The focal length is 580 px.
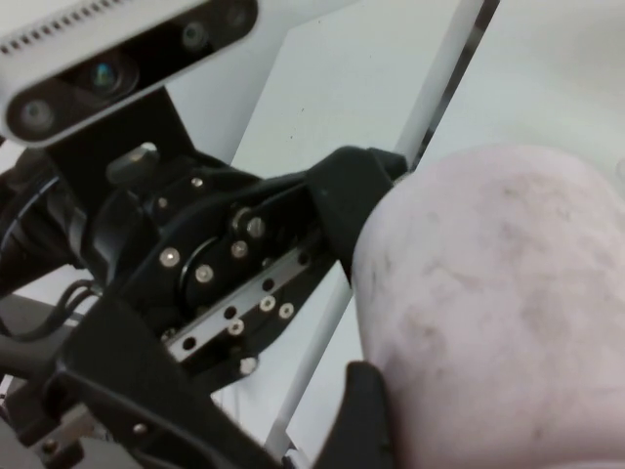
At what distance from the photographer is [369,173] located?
0.569ft

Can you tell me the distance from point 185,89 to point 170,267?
43.63 inches

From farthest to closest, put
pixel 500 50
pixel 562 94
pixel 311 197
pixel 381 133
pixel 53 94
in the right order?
pixel 381 133
pixel 500 50
pixel 562 94
pixel 311 197
pixel 53 94

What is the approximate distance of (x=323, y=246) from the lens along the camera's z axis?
190mm

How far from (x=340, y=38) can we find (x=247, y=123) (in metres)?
0.34

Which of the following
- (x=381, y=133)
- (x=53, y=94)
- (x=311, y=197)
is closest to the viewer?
(x=53, y=94)

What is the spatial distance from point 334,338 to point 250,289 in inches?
20.11

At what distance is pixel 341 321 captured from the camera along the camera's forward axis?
682 mm

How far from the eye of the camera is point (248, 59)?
48.91 inches

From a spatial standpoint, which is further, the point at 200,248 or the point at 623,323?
the point at 200,248

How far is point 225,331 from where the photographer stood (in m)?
0.19

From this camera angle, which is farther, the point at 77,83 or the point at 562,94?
the point at 562,94

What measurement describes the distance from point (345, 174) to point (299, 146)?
2.733 feet

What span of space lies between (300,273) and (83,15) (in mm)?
98

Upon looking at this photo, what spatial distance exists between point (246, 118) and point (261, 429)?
75.1 cm

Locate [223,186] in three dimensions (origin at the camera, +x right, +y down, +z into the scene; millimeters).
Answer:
(-26, -20, 183)

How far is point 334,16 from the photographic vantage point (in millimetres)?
1080

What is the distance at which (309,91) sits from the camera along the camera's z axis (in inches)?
41.28

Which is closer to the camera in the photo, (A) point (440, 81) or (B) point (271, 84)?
(A) point (440, 81)

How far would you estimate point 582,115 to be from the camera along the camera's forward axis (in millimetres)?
501

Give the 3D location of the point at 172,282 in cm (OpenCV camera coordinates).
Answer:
(-3.9, 0.9, 16.9)

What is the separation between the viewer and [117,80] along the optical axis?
165 mm

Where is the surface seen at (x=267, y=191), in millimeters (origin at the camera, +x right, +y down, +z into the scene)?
(-13, -18, 183)
